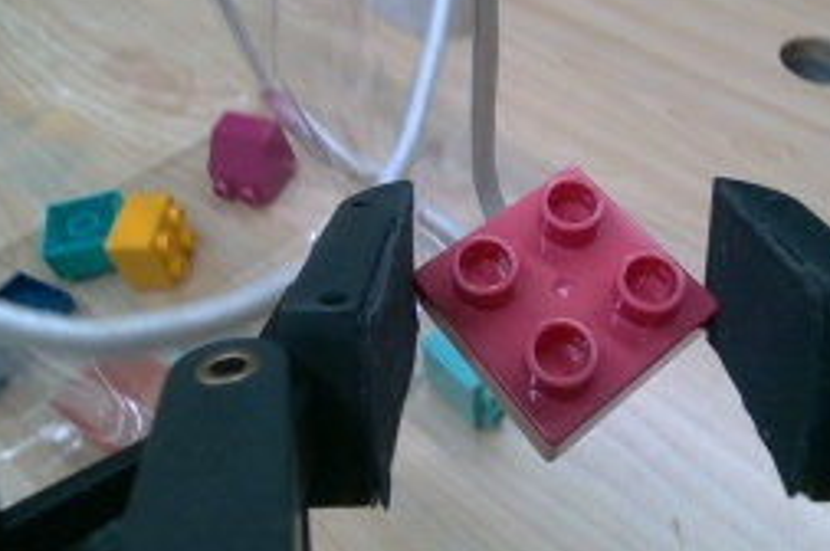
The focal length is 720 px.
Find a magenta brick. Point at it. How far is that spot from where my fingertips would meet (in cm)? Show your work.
Where the fingertips would meet: at (556, 226), depth ≈ 11.2 cm
Magenta brick: at (565, 306), depth ≈ 9.3 cm
Forward = object depth − fingertip depth = 9.3 − 11.2 = -1.9 cm
Right of the fingertips ≈ 0.0 cm
Down from the fingertips ≈ 0.9 cm
Total distance = √(forward² + right² + down²) = √((-1.9)² + 0.0² + 0.9²) = 2.1 cm
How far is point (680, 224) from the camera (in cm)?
34.4
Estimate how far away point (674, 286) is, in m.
0.09
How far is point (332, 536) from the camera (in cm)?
24.8
